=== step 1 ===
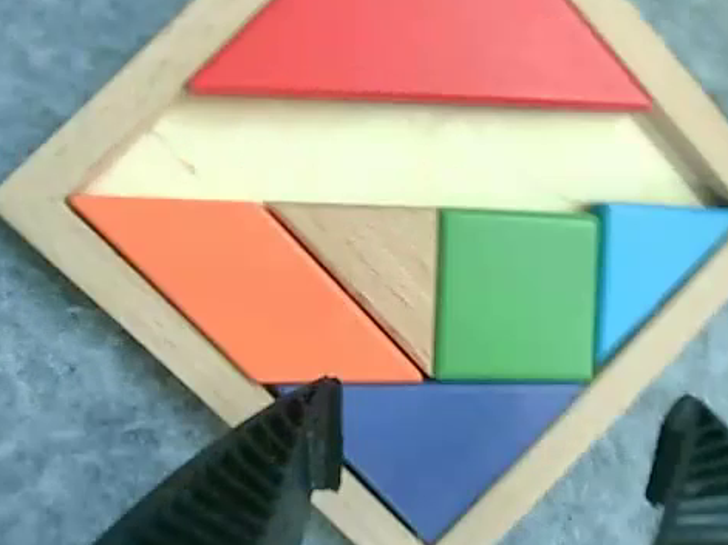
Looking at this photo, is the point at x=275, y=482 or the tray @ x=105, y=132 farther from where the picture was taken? the tray @ x=105, y=132
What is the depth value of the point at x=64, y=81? about 5.7 in
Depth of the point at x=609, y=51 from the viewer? about 6.1 in
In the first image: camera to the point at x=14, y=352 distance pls about 5.8 in
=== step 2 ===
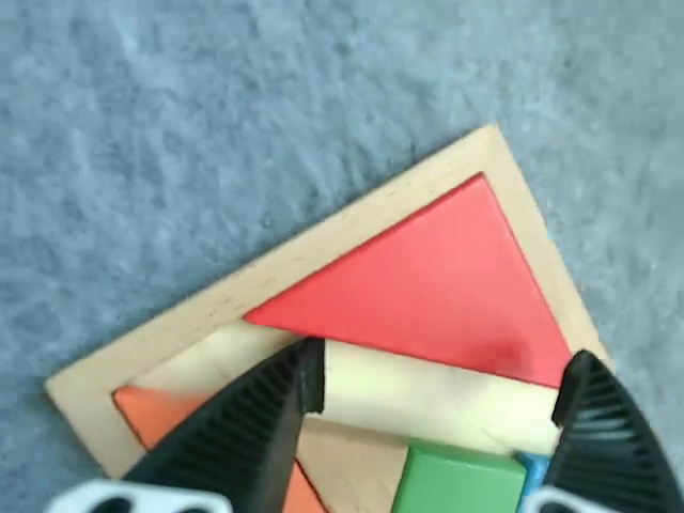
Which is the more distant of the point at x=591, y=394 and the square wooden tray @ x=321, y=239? the square wooden tray @ x=321, y=239
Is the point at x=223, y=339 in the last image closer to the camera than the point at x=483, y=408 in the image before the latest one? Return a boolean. true
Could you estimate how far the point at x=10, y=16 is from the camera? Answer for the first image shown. about 5.6 in
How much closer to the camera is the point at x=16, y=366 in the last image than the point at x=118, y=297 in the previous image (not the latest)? 1.1 in
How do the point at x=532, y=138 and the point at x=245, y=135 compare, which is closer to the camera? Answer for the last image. the point at x=245, y=135
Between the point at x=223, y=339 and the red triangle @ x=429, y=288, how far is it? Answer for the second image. about 2.2 in
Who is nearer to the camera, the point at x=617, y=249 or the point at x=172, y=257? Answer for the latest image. the point at x=172, y=257
